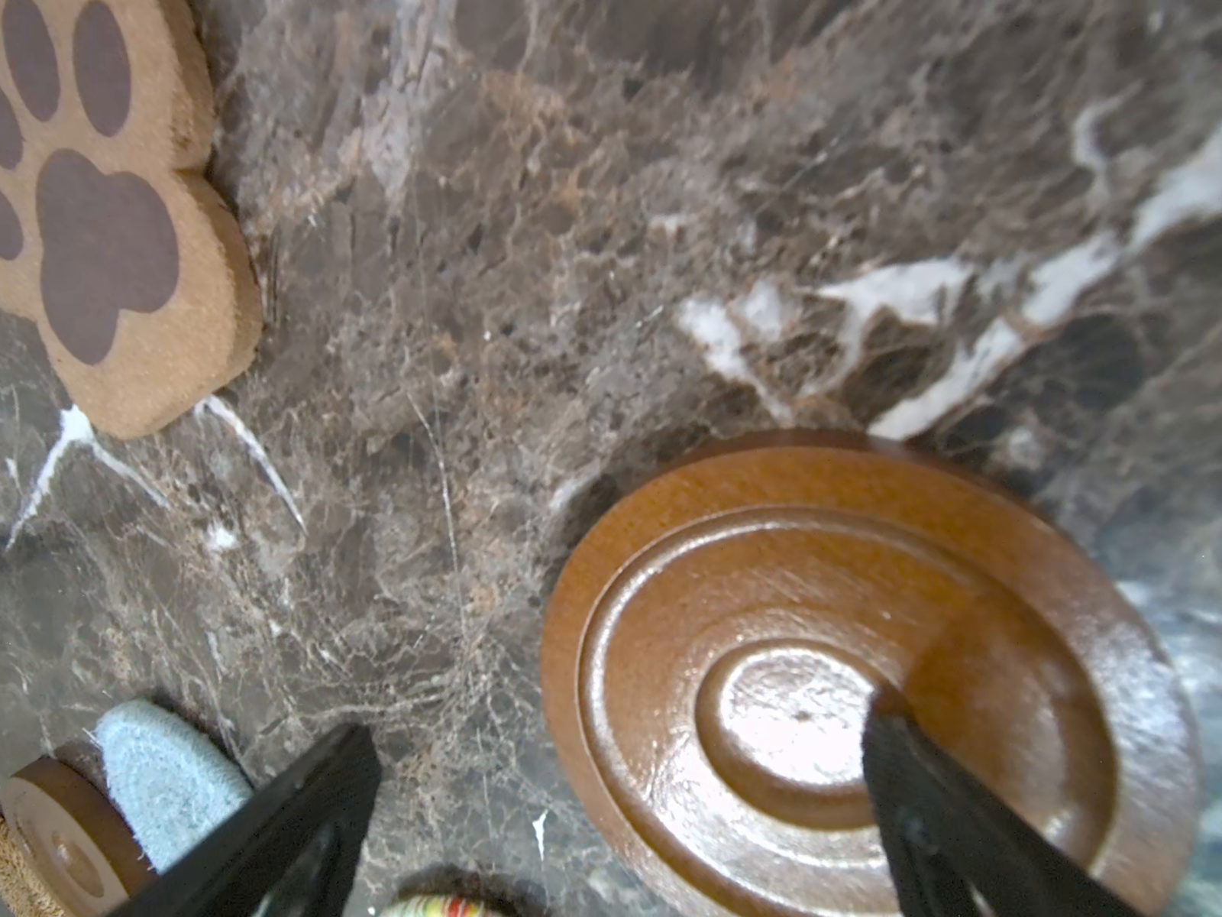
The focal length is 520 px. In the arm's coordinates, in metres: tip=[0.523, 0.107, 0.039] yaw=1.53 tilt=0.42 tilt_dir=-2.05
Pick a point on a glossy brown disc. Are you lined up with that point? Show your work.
Glossy brown disc: pixel (763, 587)
Going straight down, the gripper lands at: (639, 701)
Gap right in the picture ≈ 0.022 m
Gap up in the picture ≈ 0.028 m
Picture right, in the arm's axes = (cos(yaw), sin(yaw)) = (cos(1.53), sin(1.53)) = (0.041, 0.999)
Picture up, in the arm's axes = (-sin(yaw), cos(yaw)) = (-0.999, 0.041)
Move = gap right × picture right + gap up × picture up = 0.022 × (0.041, 0.999) + 0.028 × (-0.999, 0.041) = (-0.027, 0.023) m
New position = tip + move = (0.523, 0.107) + (-0.027, 0.023) = (0.496, 0.130) m
Length of the move = √((-0.027)² + 0.023²) = 0.035 m
Lined up (within 0.02 m)? 0.035 ≥ 0.02, so no
